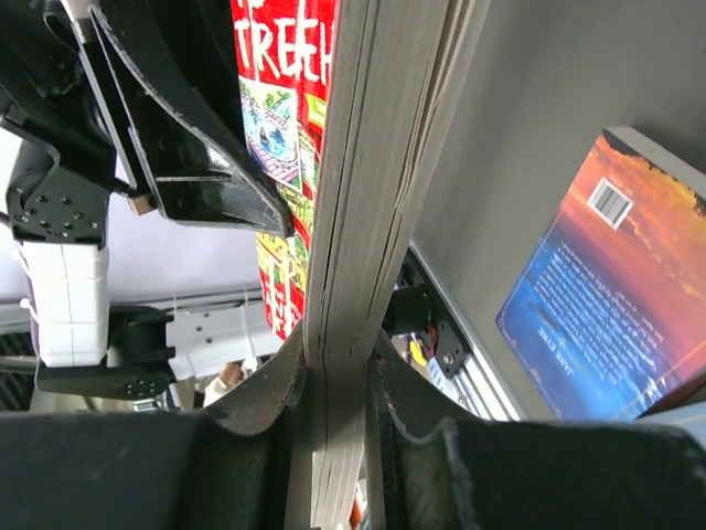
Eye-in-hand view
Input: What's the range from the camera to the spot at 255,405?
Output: Approx. 0.078 m.
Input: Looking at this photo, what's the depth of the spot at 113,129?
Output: Approx. 0.205 m.
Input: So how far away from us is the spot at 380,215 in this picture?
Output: Approx. 0.094 m.
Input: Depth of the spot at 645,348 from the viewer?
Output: Approx. 0.279 m.
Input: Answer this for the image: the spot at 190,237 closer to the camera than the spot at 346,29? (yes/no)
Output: No.
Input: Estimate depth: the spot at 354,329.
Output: Approx. 0.108 m.
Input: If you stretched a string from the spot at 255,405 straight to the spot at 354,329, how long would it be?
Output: Approx. 0.037 m.
